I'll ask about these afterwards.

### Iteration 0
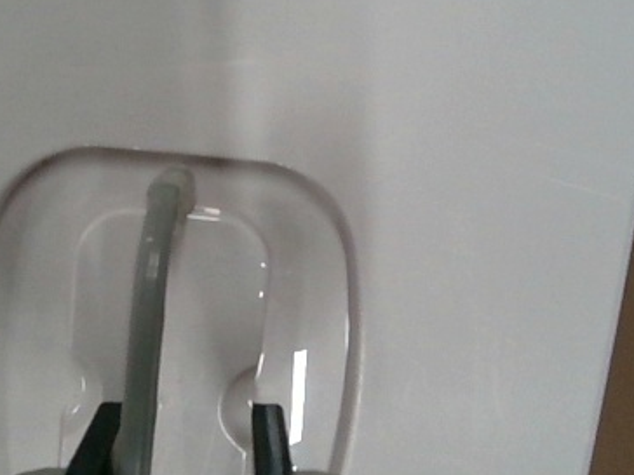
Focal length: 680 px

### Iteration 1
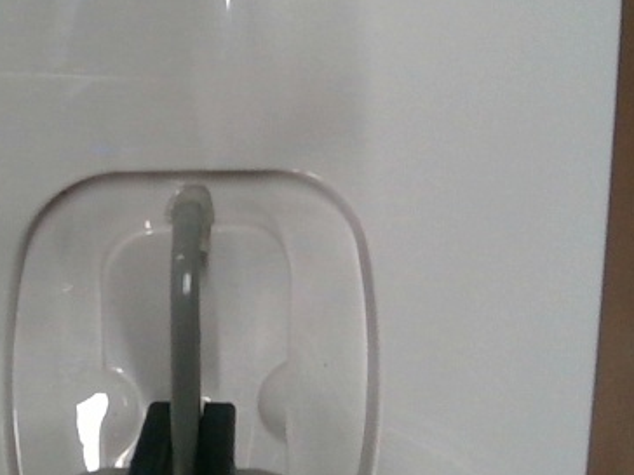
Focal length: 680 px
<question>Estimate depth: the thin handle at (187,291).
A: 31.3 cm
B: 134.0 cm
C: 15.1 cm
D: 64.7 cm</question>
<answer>C</answer>
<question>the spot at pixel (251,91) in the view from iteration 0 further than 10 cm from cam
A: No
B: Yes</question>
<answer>B</answer>
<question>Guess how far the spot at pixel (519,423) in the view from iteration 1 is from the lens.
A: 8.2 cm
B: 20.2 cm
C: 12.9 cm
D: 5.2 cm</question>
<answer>B</answer>
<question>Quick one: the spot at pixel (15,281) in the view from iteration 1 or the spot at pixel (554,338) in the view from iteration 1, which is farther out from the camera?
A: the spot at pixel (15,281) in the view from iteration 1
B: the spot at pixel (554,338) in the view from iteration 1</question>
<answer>B</answer>
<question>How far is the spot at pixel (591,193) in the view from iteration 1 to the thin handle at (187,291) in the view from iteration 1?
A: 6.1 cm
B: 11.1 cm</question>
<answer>B</answer>
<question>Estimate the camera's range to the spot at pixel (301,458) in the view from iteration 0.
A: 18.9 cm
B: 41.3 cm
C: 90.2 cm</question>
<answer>A</answer>
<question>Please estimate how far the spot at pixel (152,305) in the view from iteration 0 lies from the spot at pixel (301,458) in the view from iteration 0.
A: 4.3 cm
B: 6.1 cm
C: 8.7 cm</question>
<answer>B</answer>
